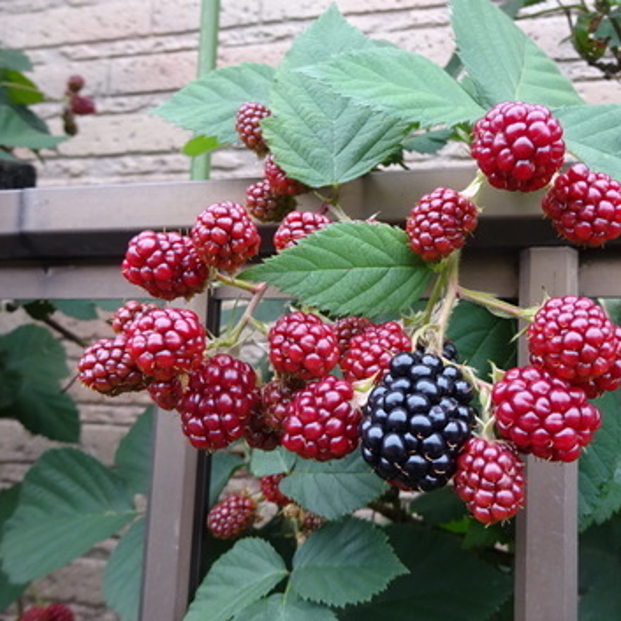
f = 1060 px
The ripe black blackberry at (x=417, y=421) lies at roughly 205 millimeters from the camera.
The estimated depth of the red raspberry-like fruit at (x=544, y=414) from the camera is 206 millimeters.
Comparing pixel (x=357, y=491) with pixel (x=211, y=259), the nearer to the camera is pixel (x=211, y=259).
